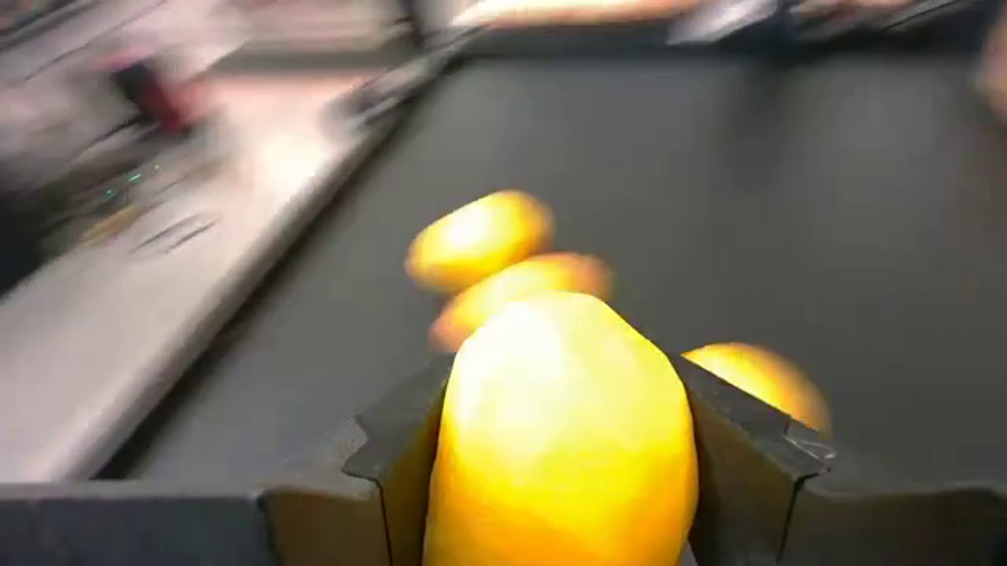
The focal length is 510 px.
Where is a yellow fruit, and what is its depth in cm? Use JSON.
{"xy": [564, 481], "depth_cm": 6.8}
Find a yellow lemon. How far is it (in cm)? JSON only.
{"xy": [586, 272], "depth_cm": 36.0}
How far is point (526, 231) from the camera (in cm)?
35.4
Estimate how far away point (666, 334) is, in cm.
31.4
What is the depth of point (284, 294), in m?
0.400
